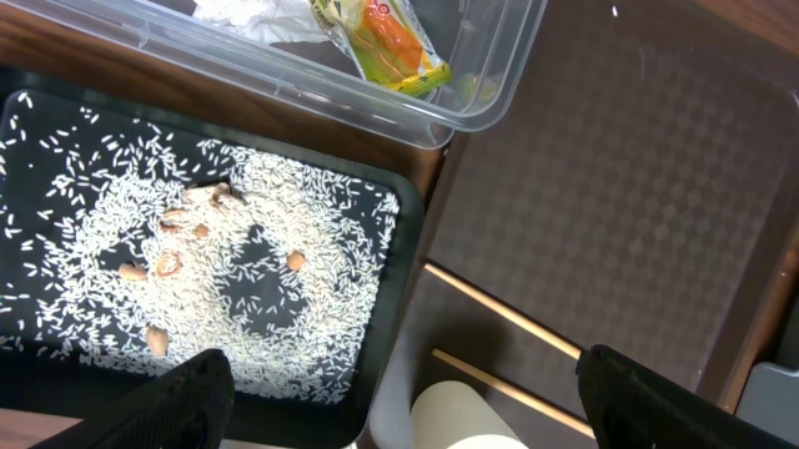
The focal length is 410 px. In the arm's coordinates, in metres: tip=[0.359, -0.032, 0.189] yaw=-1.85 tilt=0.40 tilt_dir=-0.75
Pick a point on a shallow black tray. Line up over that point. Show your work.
Shallow black tray: at (45, 387)
Where the gripper would land: (348, 244)
Offset right in the picture: about -0.190 m
Offset up in the picture: about -0.087 m
Picture right, in the arm's axes = (cos(yaw), sin(yaw)) = (cos(-1.85), sin(-1.85)) = (-0.276, -0.961)
Picture up, in the arm's axes = (-sin(yaw), cos(yaw)) = (0.961, -0.276)
Move = offset right * picture right + offset up * picture up = -0.190 * (-0.276, -0.961) + (-0.087) * (0.961, -0.276) = (-0.031, 0.207) m
New position = tip + move = (0.359, -0.032) + (-0.031, 0.207) = (0.328, 0.175) m
Distance to move = sqrt((-0.031)^2 + 0.207^2) = 0.209 m
Lined up before the move (within 0.02 m)? 0.209 >= 0.02, so no
